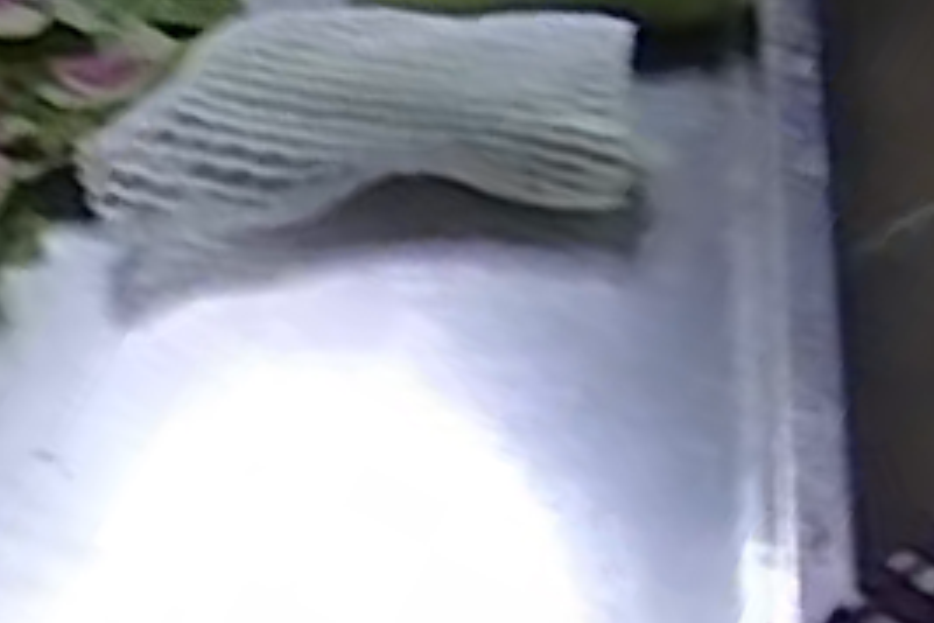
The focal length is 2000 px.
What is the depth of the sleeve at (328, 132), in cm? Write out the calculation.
Endpoints: (80, 150), (636, 122)
True size: about 23.0 cm
Size in the image = sqrt((636 - 80)^2 + (150 - 122)^2) = 557 px
Depth = focal length * true size / size in the image = 2000 * 23.0 / 557 = 82.6 cm
